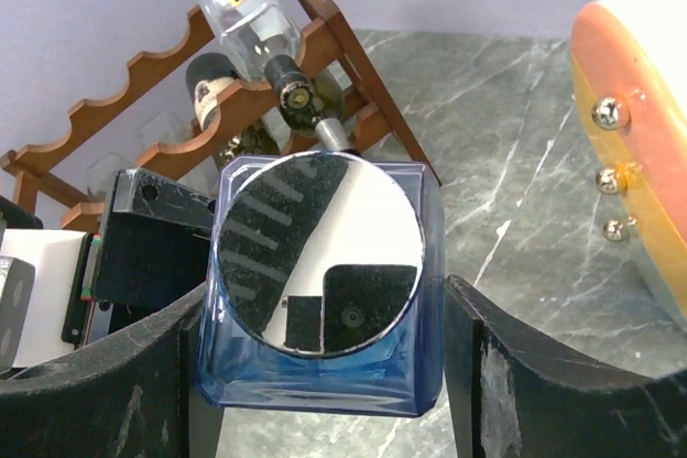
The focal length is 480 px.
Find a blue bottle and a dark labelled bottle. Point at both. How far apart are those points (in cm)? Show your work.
Blue bottle: pixel (325, 300), depth ≈ 10.0 cm
Dark labelled bottle: pixel (211, 74), depth ≈ 59.3 cm
Gap across the image ≈ 26.9 cm
Depth gap = 59.3 - 10.0 = 49.3 cm
Total distance = √(gap across the image² + depth gap²) = √(26.9² + 49.3²) = 56.2 cm
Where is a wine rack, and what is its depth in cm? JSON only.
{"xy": [331, 45], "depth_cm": 42.2}
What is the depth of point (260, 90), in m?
0.423
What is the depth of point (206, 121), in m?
0.559
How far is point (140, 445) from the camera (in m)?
0.080
